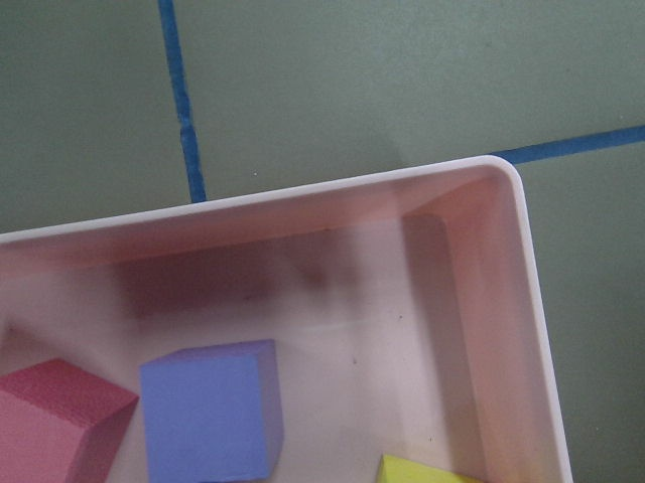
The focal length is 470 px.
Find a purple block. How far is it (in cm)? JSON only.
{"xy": [209, 397], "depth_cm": 23.6}
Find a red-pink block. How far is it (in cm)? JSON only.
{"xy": [66, 417], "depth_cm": 24.3}
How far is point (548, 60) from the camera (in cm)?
30.1
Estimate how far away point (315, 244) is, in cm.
29.9
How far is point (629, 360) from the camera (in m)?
0.287
